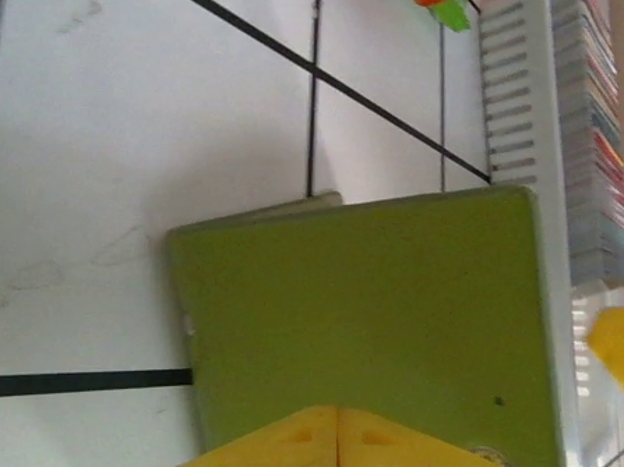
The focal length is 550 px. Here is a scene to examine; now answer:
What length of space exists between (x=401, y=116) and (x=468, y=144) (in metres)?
0.07

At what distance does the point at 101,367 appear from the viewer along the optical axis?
4.67 inches

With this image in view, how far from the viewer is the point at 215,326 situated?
0.417 feet

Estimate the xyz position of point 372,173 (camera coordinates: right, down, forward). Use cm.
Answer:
(2.3, -2.3, 21.1)

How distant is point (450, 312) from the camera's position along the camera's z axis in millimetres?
101

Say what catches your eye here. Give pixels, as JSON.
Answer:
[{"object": "long clear plastic tray", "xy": [529, 106]}]

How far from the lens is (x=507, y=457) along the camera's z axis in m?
0.10

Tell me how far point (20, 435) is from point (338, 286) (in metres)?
0.07

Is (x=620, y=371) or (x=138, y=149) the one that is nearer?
(x=138, y=149)

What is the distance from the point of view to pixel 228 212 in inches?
5.95

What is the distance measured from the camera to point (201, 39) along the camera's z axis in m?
0.15

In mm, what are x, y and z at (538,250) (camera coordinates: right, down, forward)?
(39, 3, 93)

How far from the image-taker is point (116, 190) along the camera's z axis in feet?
0.41

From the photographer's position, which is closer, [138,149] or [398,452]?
[398,452]

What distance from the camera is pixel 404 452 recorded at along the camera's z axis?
74 millimetres

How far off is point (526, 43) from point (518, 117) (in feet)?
0.13

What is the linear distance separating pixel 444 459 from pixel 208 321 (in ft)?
0.23
